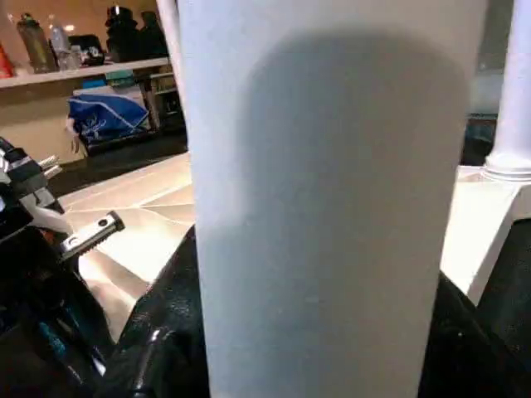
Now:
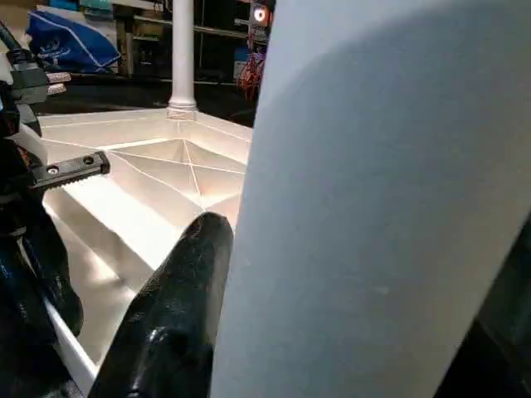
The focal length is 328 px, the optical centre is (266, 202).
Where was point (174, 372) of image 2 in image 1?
on the gripper
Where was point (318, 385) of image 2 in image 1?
out of view
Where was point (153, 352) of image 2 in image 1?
on the gripper
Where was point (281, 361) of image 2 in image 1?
out of view
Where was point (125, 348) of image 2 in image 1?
on the gripper
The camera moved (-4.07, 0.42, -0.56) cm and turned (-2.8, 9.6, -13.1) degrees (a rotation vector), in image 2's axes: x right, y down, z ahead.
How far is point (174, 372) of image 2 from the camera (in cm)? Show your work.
Match in image 1: it moves with the camera, so can't triangulate
Depth ≈ 6.1 cm
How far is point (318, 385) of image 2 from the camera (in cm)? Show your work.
Match in image 1: out of view, so can't triangulate
Depth ≈ 6.1 cm
